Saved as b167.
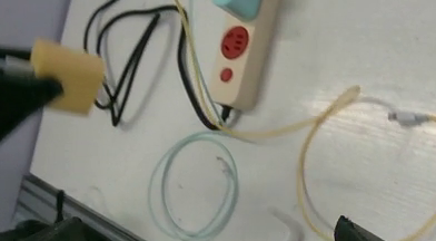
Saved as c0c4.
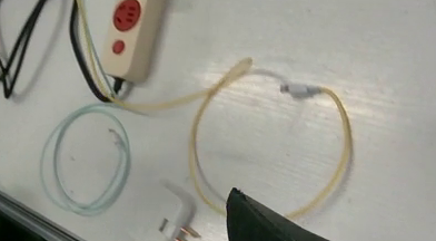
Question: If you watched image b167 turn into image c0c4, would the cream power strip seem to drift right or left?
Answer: Left

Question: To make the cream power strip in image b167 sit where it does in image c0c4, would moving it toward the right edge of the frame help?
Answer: No

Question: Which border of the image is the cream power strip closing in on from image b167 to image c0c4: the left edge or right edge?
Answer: Left edge

